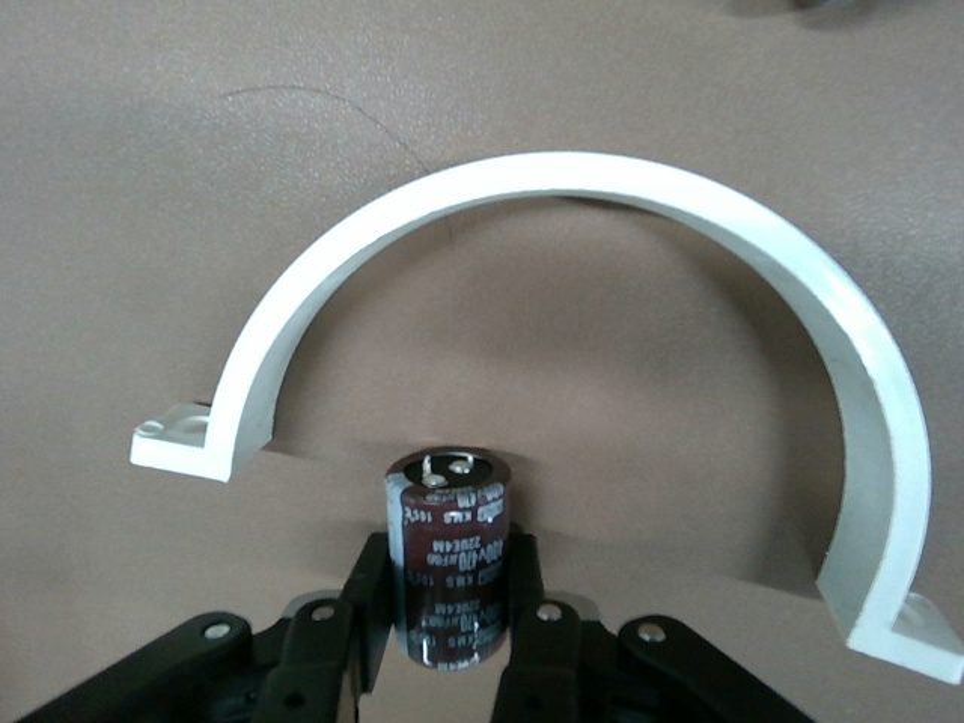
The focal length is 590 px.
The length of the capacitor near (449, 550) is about 53mm.
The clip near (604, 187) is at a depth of 113mm.
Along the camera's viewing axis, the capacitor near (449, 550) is 131mm out.
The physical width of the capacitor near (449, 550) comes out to 27mm.
